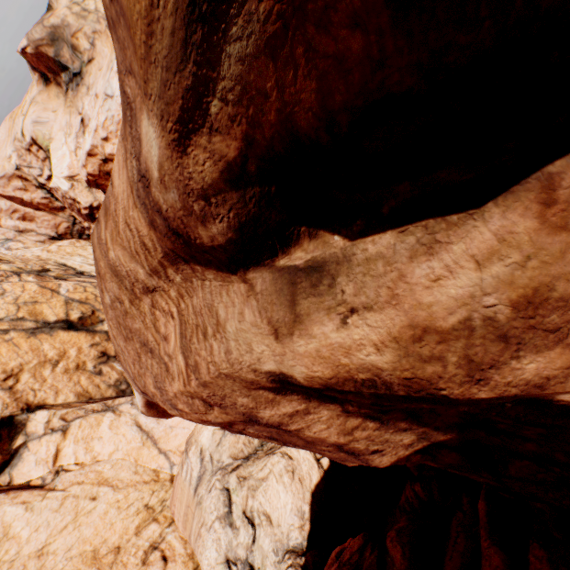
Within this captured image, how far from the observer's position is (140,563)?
44.6ft

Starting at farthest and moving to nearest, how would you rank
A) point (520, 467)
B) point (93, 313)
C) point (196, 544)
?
point (93, 313), point (196, 544), point (520, 467)

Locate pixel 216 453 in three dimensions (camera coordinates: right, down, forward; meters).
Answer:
(-3.43, 8.43, 14.66)

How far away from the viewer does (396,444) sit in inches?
212

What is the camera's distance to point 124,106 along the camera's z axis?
4.27m

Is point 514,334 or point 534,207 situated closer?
point 534,207

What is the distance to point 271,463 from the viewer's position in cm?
1398

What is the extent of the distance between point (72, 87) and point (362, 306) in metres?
37.4

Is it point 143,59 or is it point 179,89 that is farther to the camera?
point 143,59

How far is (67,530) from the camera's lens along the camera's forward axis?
47.1 feet

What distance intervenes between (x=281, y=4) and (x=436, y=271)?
211 cm

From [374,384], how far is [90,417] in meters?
21.8

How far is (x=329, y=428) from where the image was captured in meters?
5.01

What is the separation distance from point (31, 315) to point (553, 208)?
29.1 metres

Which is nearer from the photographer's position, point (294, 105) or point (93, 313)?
point (294, 105)

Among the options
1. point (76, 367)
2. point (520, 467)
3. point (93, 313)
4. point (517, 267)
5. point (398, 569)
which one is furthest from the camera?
point (93, 313)

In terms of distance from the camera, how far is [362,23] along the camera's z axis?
5.39ft

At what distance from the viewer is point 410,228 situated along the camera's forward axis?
105 inches

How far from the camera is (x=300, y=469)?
14.3 metres

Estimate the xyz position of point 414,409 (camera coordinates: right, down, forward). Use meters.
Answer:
(1.88, 1.81, 4.28)

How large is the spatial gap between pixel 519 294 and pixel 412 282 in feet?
2.46

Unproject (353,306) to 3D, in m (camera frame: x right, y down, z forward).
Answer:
(0.70, 0.22, 3.00)

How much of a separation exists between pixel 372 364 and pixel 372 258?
1.07 metres
